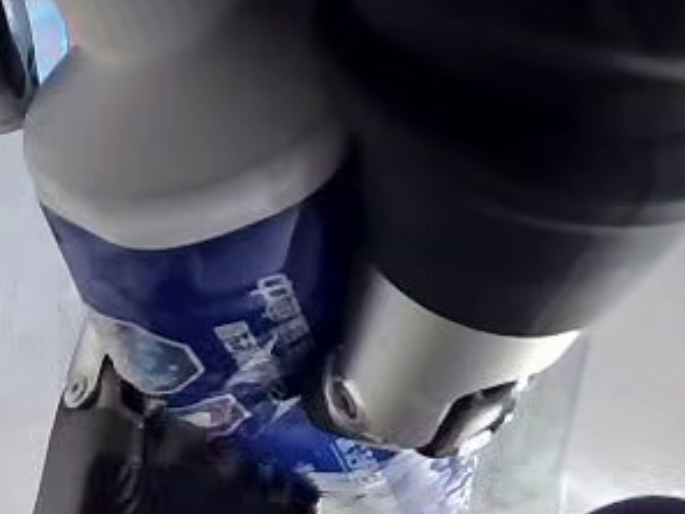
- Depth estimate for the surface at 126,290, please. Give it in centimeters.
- From the lens, the surface at 126,290 is about 8.7 cm away.
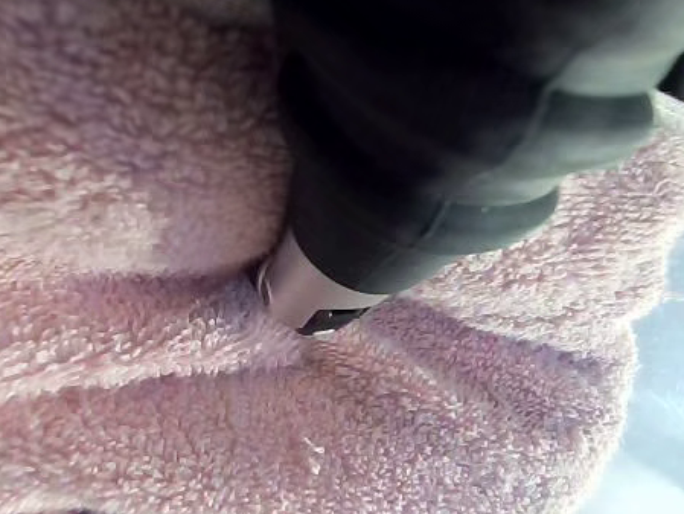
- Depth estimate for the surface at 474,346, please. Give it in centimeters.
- From the lens, the surface at 474,346 is about 10.4 cm away.
